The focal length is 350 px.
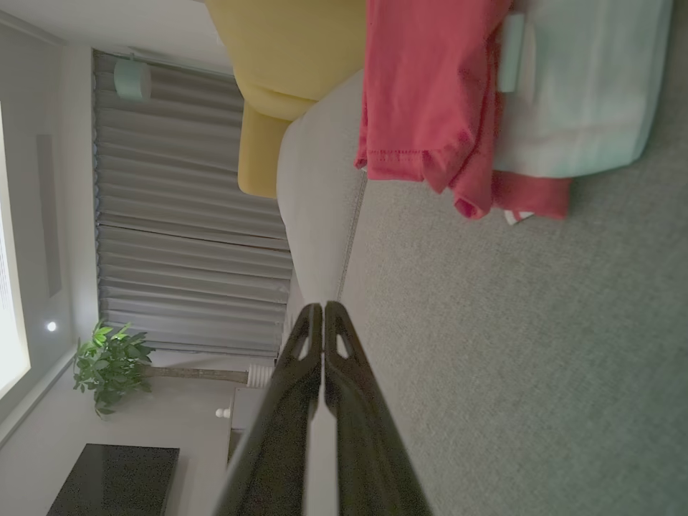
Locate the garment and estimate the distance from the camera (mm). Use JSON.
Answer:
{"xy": [426, 100], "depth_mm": 169}

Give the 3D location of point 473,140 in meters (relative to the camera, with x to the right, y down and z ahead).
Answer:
(0.046, -0.042, 0.134)

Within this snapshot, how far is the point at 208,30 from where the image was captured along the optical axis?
1.947 meters

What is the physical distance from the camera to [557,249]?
5.46 inches

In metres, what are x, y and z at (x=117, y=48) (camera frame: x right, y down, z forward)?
(-1.861, -1.732, 2.860)

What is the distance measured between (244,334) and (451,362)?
165.61 inches

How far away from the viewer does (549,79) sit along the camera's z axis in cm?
12.1

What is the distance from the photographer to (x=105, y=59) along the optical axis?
3.121 m

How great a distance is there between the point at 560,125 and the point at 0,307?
12.845 feet

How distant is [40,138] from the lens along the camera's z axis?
2.902 meters

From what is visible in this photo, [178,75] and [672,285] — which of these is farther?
[178,75]

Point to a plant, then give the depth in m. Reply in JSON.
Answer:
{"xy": [107, 362], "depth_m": 2.936}

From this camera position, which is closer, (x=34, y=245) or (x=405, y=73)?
(x=405, y=73)

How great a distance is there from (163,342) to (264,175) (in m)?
2.475

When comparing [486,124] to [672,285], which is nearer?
[672,285]

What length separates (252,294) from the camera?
399.0 cm

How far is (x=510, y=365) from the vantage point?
15.0cm

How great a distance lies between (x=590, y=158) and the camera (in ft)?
0.394

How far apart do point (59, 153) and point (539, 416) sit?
4262 mm
